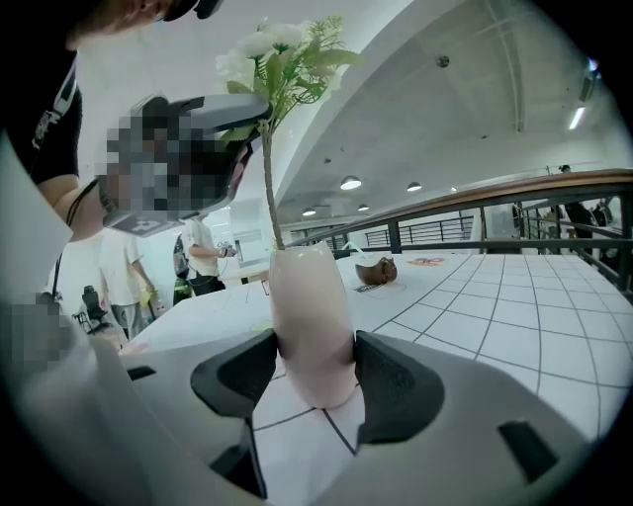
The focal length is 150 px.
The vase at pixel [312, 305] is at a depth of 3.0 in.
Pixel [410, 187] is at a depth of 171.9 in.
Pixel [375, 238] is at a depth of 255.8 in.
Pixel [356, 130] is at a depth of 101.2 in.
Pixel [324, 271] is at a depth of 3.3 in.
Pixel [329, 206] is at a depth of 221.6 in.
